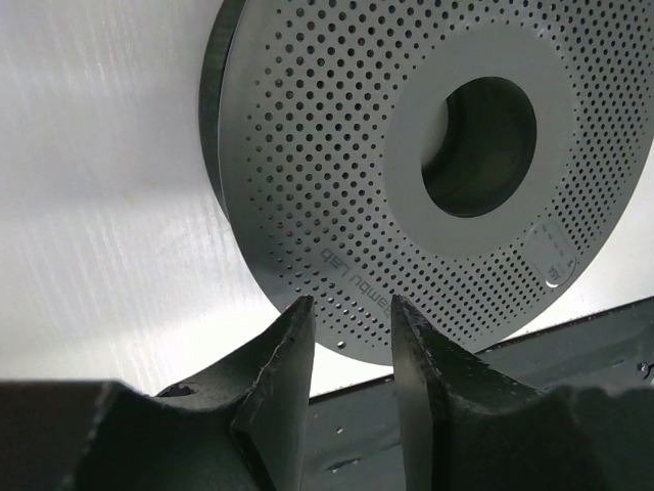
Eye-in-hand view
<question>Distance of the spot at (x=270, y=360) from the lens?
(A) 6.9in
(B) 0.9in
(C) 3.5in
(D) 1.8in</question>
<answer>(C) 3.5in</answer>
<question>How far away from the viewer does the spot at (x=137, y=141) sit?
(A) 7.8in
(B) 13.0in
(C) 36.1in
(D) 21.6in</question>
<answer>(A) 7.8in</answer>
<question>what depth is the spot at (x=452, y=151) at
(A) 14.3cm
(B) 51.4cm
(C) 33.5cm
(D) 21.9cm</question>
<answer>(D) 21.9cm</answer>
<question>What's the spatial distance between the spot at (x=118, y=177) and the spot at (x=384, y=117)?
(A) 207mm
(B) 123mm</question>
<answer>(B) 123mm</answer>
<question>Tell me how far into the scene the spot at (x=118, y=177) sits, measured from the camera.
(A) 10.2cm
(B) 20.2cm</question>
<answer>(B) 20.2cm</answer>
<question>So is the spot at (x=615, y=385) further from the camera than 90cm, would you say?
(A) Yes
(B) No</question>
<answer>(B) No</answer>
